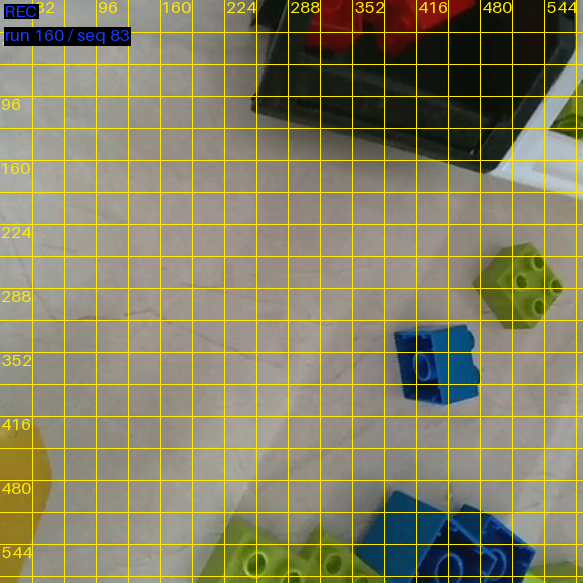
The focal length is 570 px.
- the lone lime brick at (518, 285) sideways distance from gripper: 96 millimetres right
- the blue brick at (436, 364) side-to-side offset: 47 millimetres right
